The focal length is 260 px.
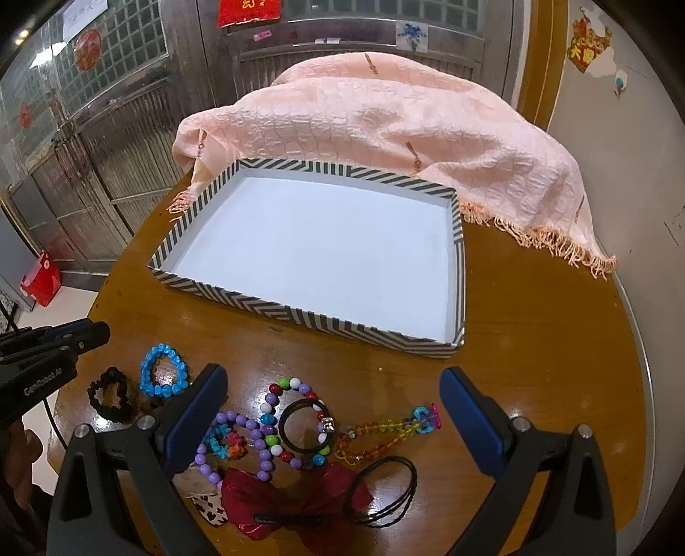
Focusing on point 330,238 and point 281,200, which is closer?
point 330,238

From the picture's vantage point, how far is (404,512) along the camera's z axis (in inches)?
5.68

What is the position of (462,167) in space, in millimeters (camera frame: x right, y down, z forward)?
(194, -186, 323)

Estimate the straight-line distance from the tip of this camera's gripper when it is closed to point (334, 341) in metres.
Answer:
0.104

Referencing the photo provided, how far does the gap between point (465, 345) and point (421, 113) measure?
37.4 centimetres

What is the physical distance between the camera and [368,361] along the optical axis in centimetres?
22.2

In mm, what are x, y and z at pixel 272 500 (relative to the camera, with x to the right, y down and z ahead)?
(-42, 149, 140)

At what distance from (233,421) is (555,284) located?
410mm

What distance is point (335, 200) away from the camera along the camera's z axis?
339mm

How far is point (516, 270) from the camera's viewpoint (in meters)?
0.275

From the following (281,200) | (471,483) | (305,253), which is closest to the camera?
(471,483)

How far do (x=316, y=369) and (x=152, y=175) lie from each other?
1027mm

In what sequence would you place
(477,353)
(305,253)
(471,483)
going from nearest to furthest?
(471,483) < (477,353) < (305,253)

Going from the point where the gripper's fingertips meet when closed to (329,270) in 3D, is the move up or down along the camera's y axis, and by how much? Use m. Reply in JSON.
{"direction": "up", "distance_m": 0.059}

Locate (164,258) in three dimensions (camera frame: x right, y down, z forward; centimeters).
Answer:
(-20.1, -4.0, 26.7)

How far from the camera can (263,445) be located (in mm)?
175

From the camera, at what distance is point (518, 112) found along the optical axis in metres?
0.426

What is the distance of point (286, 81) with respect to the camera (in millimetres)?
463

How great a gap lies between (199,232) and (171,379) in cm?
19.7

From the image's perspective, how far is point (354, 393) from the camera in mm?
206

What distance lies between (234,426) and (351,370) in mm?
112

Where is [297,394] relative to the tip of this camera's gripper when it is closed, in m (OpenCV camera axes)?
(-0.030, 0.049, 0.077)

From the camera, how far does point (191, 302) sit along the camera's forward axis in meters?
0.262

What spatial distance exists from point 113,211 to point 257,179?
1.134 meters

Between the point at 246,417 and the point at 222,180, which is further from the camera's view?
the point at 222,180

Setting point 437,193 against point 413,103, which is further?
point 413,103

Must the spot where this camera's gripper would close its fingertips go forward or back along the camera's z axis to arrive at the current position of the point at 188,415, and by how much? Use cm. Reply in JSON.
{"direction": "back", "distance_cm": 5.8}
